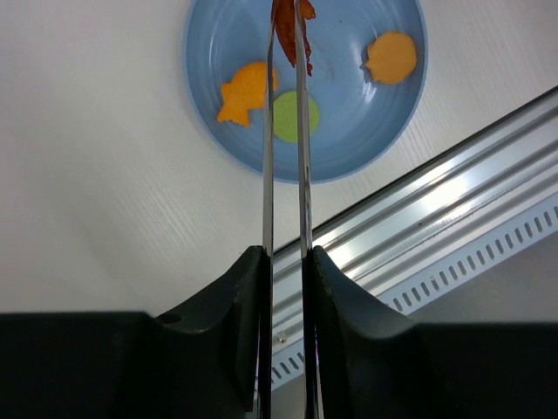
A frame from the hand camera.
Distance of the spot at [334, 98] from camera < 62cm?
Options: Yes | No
Yes
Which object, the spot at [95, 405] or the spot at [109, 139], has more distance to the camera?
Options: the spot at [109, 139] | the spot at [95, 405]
the spot at [109, 139]
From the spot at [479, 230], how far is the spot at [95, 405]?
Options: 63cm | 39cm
39cm
